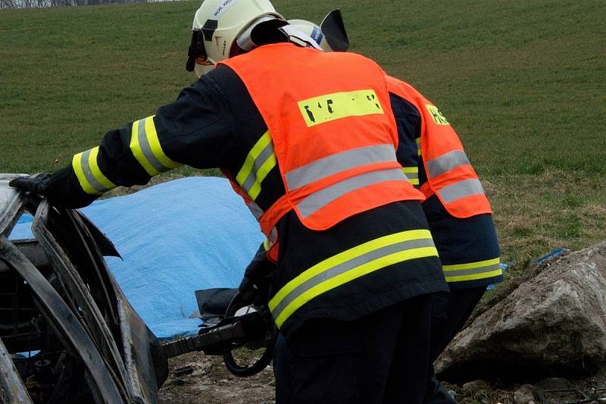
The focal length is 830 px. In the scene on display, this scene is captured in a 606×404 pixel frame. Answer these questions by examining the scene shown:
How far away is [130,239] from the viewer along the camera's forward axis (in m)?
6.21

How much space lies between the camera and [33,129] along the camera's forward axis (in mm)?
17062

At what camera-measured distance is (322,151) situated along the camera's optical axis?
8.30ft

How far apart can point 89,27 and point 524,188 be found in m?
25.8

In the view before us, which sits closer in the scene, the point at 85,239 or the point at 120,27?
the point at 85,239

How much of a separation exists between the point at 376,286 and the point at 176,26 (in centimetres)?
3086

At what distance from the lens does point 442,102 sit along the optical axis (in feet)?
60.6

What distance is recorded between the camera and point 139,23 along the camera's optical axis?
108ft

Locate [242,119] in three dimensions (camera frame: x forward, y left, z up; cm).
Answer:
(256, 19, 25)

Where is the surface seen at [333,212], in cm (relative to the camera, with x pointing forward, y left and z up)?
(250, -9, -3)

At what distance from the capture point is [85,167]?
2.79 meters

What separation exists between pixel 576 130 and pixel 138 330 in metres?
12.0

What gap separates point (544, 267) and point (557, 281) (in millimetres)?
665

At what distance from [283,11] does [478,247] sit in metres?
30.5

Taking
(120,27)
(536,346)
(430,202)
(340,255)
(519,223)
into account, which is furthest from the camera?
(120,27)

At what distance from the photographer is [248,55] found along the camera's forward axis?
8.84 feet

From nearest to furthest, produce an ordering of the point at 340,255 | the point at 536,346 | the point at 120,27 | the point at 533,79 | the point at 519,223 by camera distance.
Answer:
the point at 340,255 < the point at 536,346 < the point at 519,223 < the point at 533,79 < the point at 120,27

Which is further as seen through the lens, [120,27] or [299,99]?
[120,27]

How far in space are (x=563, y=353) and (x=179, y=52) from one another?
25164mm

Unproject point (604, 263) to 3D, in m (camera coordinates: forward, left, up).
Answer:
(4.38, -1.58, -0.32)

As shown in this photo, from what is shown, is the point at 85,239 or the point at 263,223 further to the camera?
the point at 85,239

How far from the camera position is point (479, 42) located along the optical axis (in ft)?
86.7

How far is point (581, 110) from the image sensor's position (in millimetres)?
16031
